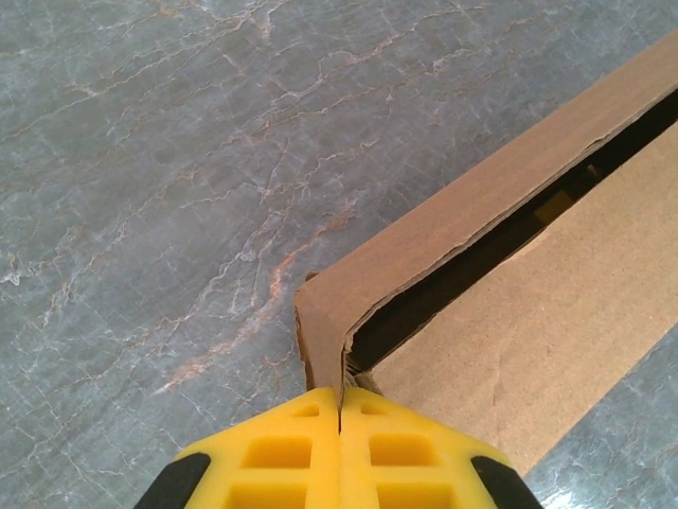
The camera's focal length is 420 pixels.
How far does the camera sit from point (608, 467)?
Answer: About 0.280 meters
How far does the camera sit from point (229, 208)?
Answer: About 0.287 meters
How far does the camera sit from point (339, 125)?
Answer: About 0.312 meters
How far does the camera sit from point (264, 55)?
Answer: About 0.318 meters
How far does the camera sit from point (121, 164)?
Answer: About 0.285 meters
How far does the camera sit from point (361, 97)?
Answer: About 0.320 meters
